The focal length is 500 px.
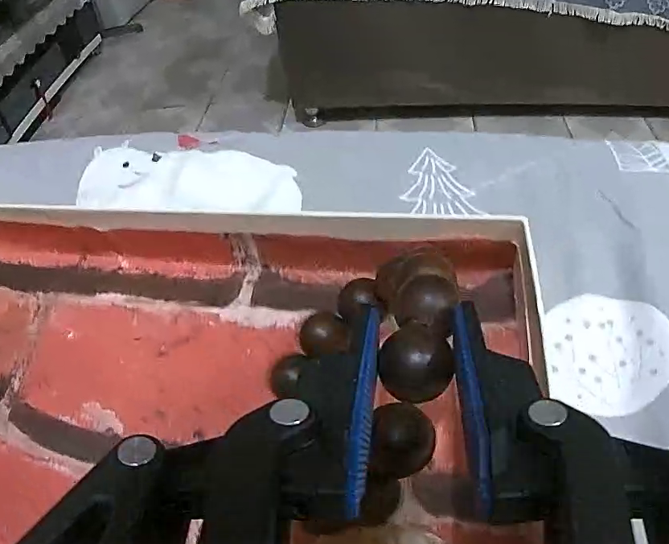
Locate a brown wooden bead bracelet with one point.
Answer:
(414, 363)

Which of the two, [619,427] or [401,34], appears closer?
[619,427]

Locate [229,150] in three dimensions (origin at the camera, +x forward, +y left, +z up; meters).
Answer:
(0.283, 0.063, 0.069)

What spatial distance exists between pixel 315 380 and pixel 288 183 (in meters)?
0.182

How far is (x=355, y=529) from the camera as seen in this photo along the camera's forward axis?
0.481 ft

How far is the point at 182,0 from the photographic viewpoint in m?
2.448

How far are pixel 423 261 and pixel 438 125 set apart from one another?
4.431ft

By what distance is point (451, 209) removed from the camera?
22.9cm

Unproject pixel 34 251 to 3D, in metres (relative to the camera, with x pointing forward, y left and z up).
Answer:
(0.251, 0.175, 0.005)

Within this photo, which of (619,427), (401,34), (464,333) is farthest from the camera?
(401,34)

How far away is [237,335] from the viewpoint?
0.675 ft

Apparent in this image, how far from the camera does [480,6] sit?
1.099m

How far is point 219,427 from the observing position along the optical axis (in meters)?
0.181

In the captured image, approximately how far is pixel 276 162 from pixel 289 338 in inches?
4.42

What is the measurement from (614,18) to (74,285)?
54.19 inches

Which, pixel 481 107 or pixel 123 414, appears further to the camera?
pixel 481 107

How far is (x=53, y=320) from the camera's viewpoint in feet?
0.729

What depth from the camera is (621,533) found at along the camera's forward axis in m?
0.047
